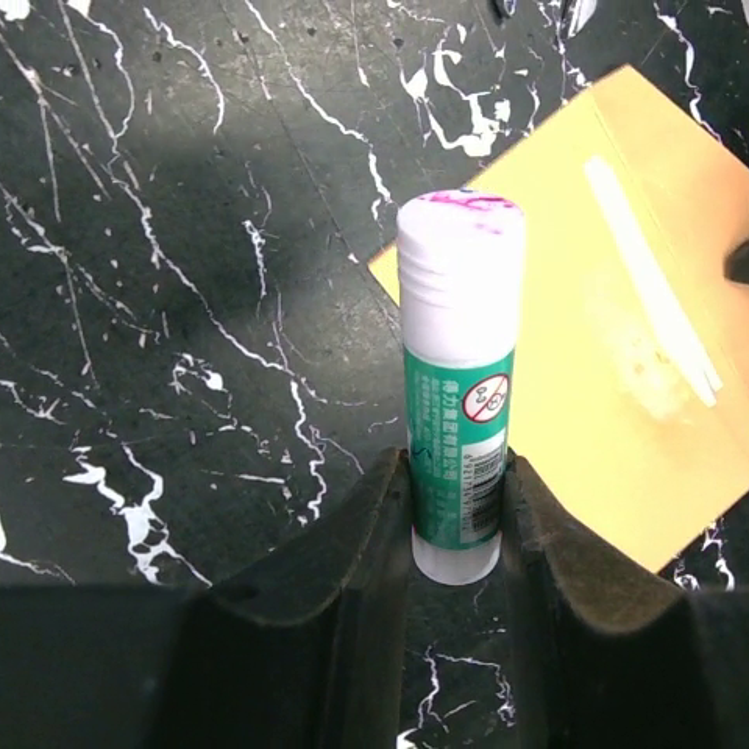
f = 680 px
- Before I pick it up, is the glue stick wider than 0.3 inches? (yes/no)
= yes
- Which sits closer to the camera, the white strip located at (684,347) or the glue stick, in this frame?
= glue stick
